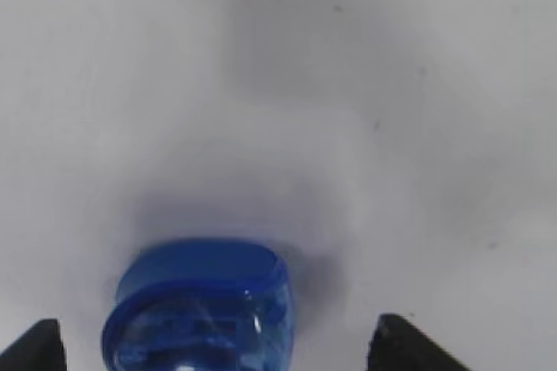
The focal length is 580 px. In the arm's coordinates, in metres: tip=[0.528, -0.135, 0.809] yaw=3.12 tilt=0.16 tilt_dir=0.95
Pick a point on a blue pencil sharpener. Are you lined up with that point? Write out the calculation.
Blue pencil sharpener: at (199, 332)
Spot straight below the gripper: (213, 331)
Error right in the image ≈ -0.003 m
Error up in the image ≈ -0.001 m
Image right, in the arm's axes = (cos(yaw), sin(yaw)) = (cos(3.12), sin(3.12)) = (-1.000, 0.022)
Image up, in the arm's axes = (-sin(yaw), cos(yaw)) = (-0.022, -1.000)
Move = error right · image right + error up · image up = -0.003 · (-1.000, 0.022) + (-0.001) · (-0.022, -1.000) = (0.003, 0.001) m
Goal = tip + move = (0.528, -0.135) + (0.003, 0.001) = (0.531, -0.134) m
Distance to move = √(0.003² + 0.001²) = 0.003 m
Lined up (within 0.02 m)? 0.003 < 0.02, so yes
